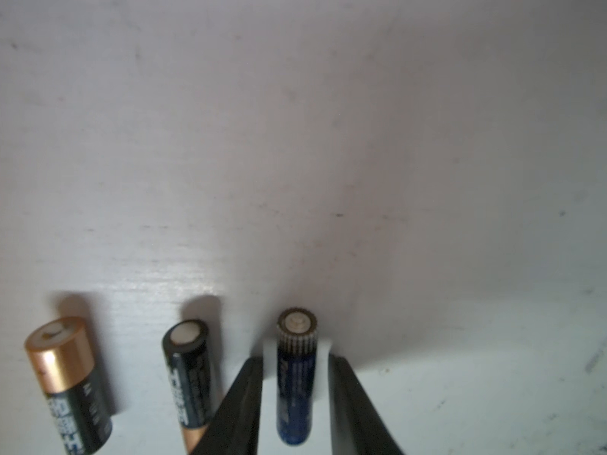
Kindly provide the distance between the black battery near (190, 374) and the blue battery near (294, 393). 3 centimeters
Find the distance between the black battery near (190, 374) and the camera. 8 centimeters
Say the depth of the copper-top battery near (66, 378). 7 centimeters
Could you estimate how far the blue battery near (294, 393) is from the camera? 8 centimeters
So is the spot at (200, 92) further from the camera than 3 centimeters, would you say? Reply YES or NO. YES
